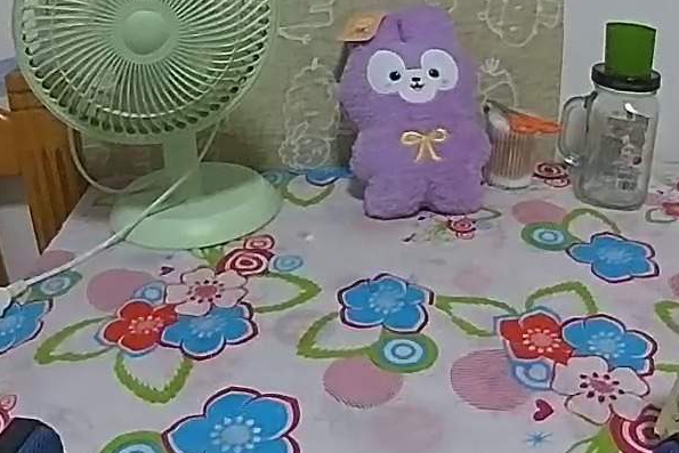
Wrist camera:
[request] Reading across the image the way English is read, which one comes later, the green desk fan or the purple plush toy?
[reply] the purple plush toy
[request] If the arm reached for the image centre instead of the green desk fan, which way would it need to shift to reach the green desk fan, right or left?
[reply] left
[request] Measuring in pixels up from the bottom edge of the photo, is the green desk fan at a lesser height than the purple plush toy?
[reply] no
